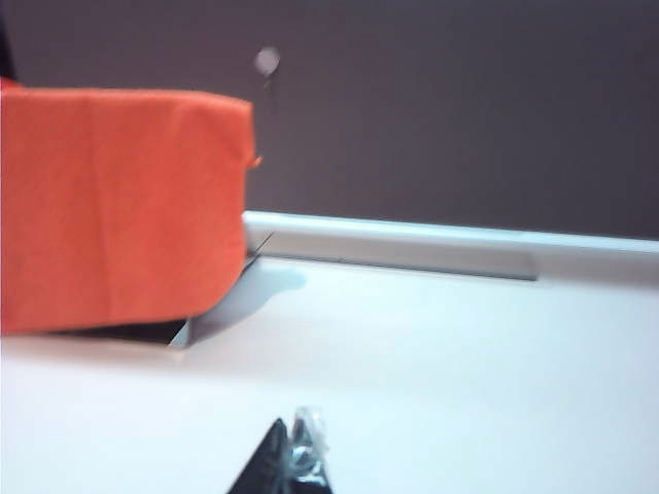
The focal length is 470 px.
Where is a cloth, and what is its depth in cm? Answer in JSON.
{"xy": [118, 206], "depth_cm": 42.7}
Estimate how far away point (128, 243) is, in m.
0.428
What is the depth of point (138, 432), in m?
0.339
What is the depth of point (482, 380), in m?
0.401
